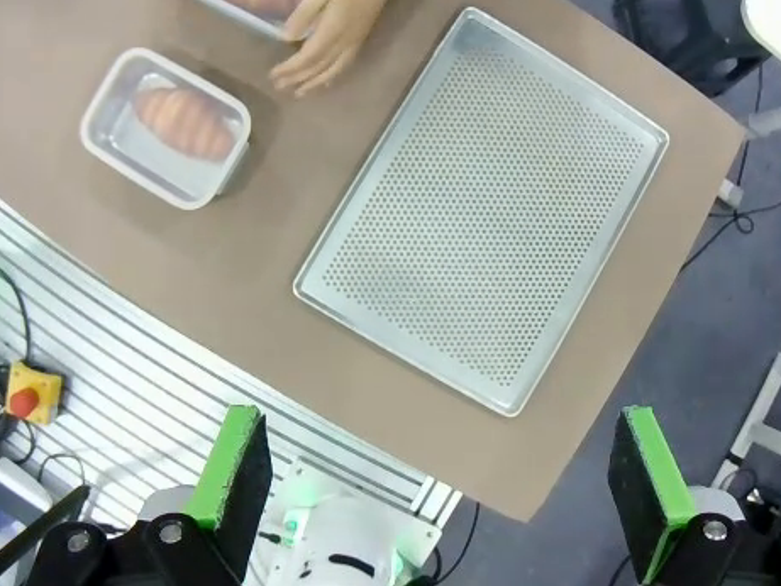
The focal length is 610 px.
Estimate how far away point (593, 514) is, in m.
1.68
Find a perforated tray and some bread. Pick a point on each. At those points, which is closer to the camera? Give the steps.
Perforated tray: at (461, 253), depth ~ 71.7 cm
Bread: at (183, 117), depth ~ 64.5 cm
Compare the depths: 64.5 < 71.7
Closer to the camera: bread
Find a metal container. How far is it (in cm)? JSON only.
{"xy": [116, 136], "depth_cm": 67.1}
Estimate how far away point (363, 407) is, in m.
0.71
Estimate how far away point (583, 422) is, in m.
0.73
